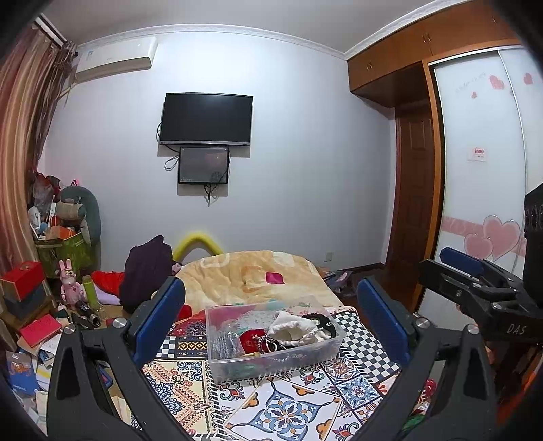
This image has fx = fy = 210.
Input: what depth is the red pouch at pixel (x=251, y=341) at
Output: ~34.2 centimeters
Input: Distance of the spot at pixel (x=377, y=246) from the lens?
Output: ~233.5 centimeters
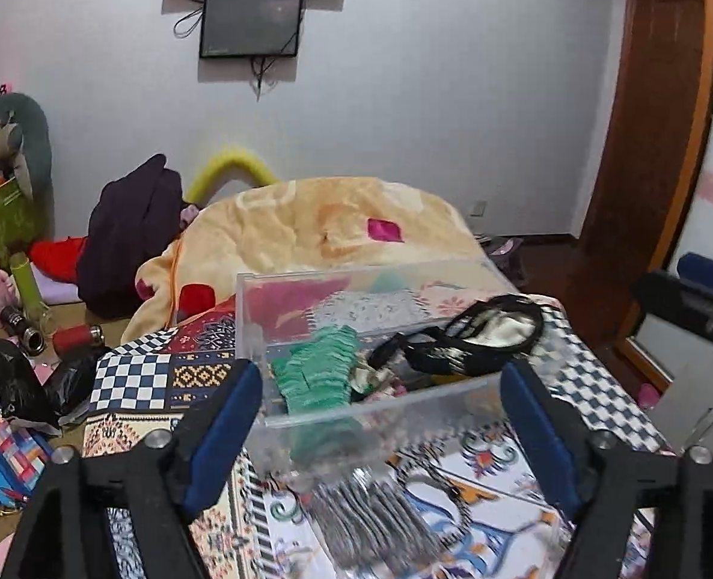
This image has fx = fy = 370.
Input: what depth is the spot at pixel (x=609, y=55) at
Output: ~155.9 centimeters
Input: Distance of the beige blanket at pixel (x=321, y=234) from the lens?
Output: ~81.7 centimeters
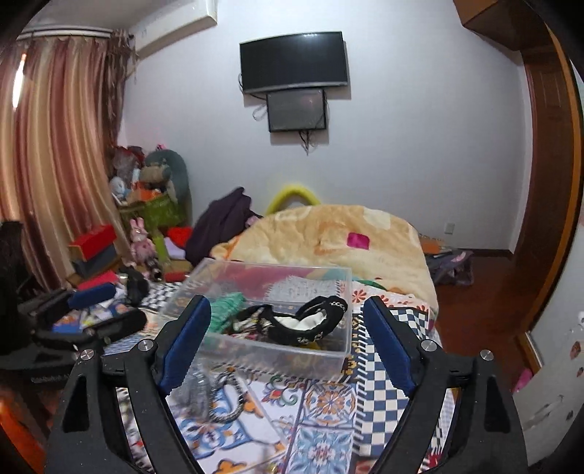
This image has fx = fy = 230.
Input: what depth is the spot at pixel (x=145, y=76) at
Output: ~138.3 centimeters
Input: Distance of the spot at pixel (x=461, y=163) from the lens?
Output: ~124.6 centimeters
